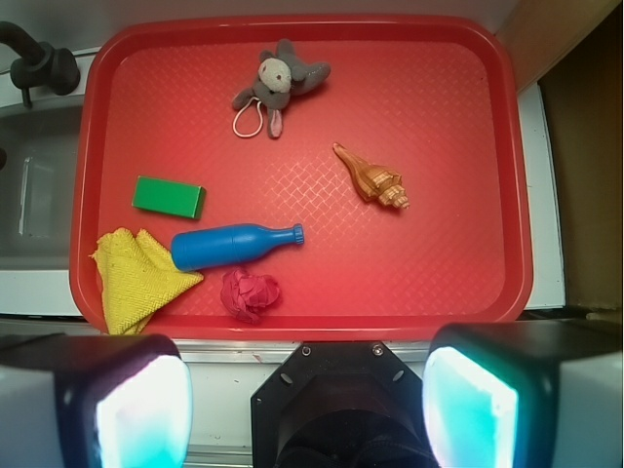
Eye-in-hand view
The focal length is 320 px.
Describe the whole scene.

A red tray holds a grey plush animal, a spiral seashell, a green block, a blue bottle, a yellow cloth and a crumpled reddish-pink ball. Part of a grey sink and a dark faucet show at the left. Black gripper parts with bright bluish glows are at the bottom edge.

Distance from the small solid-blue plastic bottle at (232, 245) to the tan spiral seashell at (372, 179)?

14.3 cm or so.

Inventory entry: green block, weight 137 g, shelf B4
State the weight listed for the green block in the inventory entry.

137 g

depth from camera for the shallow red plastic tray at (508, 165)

Estimated at 31.1 cm.

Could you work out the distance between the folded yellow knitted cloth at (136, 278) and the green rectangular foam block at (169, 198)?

That's roughly 8.2 cm.

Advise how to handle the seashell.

Grip it gently around the middle

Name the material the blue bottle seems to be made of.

Smooth, opaque plastic

